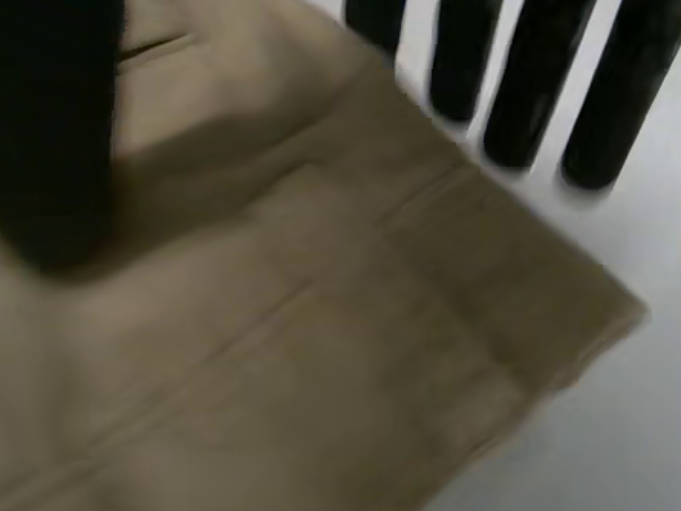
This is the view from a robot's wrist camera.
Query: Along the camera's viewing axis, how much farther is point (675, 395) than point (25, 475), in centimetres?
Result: Looks like 4.0 cm.
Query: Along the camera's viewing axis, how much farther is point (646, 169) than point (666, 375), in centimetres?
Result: Looks like 5.7 cm.
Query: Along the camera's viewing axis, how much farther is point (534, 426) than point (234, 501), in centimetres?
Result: Looks like 3.3 cm.
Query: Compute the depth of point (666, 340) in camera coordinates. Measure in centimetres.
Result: I'd say 17.5 cm.
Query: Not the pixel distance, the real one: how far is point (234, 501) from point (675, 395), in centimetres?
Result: Around 12.3 cm.
